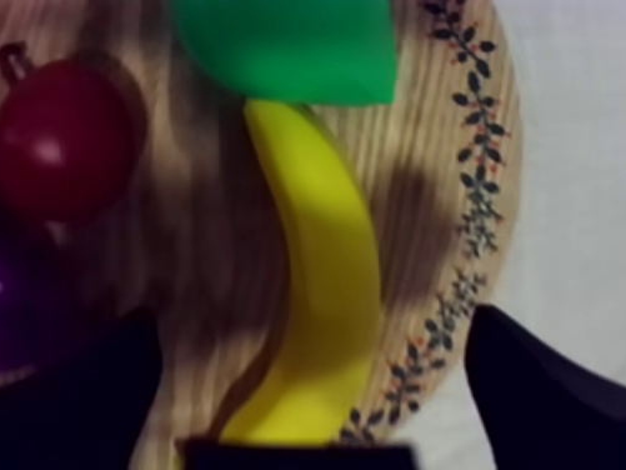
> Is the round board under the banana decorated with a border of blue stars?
No, its border is a pattern of dark leaves with small red dots.
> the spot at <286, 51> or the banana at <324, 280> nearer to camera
spot at <286, 51>
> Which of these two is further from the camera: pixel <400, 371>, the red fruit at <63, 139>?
pixel <400, 371>
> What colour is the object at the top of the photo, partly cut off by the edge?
Bright green
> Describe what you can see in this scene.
A yellow banana lies on a round wooden board decorated with a border of dark leaves and small red dots. A shiny red fruit with a stem and a dark purple object are on the left, and a green object is at the top. The board rests on a pale surface, and dark gripper parts show at the bottom corners.
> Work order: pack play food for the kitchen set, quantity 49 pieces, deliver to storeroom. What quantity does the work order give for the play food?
49 pieces
